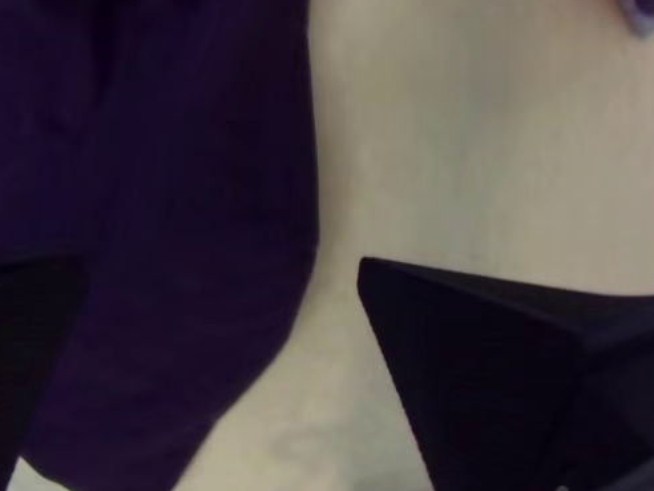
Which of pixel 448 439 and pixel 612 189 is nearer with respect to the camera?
pixel 448 439

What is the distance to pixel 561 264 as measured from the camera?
26.1cm

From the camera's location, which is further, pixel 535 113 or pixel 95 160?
pixel 535 113

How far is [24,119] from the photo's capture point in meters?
0.164

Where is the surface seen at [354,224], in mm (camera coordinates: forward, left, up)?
(217, -13, 10)

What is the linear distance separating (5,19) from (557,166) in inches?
11.62

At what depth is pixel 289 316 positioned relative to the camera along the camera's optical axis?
0.733 feet

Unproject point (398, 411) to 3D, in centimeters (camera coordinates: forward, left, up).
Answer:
(26.4, -4.6, -10.1)

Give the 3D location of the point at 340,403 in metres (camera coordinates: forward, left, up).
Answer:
(0.252, -0.011, -0.091)

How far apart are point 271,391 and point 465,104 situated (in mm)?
177

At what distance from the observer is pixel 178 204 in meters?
0.192

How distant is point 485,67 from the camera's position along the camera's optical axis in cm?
20.8

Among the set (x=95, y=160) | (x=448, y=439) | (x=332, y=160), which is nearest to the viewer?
(x=448, y=439)

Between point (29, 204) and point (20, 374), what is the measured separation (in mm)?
138

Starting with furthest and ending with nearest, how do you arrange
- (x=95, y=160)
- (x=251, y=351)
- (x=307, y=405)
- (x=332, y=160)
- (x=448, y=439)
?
(x=307, y=405)
(x=251, y=351)
(x=332, y=160)
(x=95, y=160)
(x=448, y=439)

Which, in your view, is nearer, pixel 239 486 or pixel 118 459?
pixel 118 459

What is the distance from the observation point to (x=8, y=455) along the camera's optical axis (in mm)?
67

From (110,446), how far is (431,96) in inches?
10.03

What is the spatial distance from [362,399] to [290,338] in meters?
0.063

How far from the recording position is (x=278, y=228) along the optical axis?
0.681ft

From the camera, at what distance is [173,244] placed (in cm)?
19.8

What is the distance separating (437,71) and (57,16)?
17.6cm

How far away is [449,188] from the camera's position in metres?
0.224
